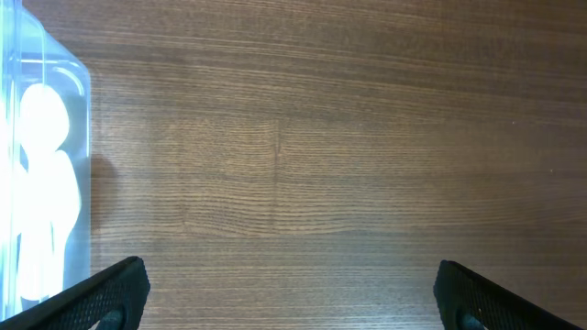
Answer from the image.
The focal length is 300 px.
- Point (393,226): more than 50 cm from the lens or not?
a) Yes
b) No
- b) No
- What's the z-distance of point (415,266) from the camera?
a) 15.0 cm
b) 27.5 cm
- b) 27.5 cm
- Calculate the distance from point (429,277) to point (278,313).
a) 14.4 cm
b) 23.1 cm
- a) 14.4 cm
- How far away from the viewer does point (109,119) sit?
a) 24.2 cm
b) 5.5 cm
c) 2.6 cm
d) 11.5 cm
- a) 24.2 cm
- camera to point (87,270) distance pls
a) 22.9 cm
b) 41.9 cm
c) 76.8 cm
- a) 22.9 cm
